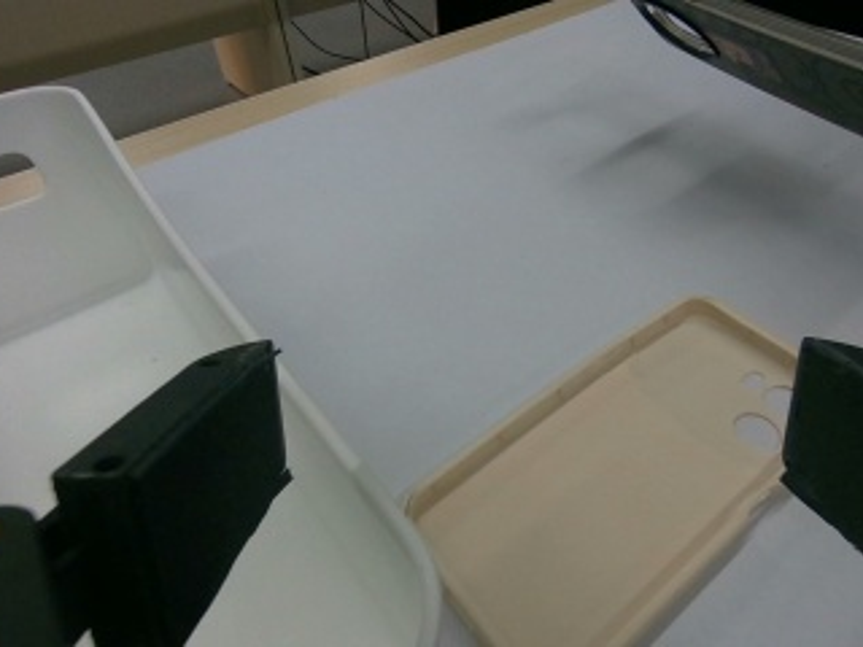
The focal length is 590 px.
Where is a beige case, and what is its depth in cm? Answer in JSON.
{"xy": [586, 518], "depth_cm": 20.4}
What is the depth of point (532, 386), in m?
0.247
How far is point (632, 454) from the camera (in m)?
0.222
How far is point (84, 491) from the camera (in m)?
0.059
